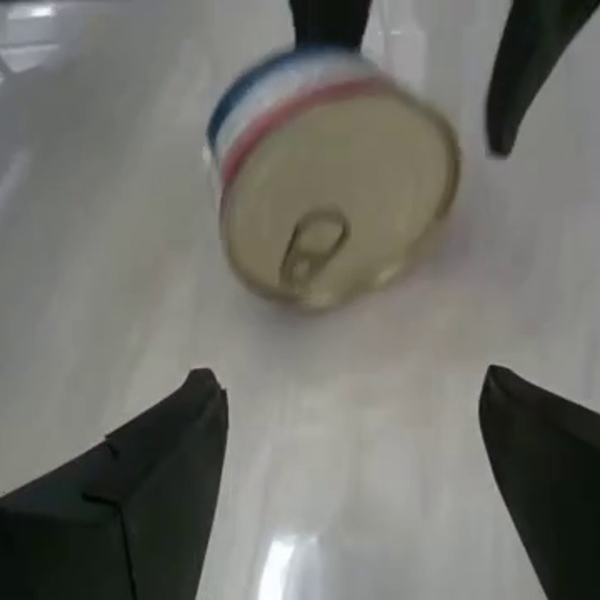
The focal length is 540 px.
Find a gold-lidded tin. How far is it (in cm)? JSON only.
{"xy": [337, 155], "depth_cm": 17.0}
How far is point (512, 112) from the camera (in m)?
0.171
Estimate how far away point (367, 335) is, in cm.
20.9
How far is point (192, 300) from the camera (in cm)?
23.3
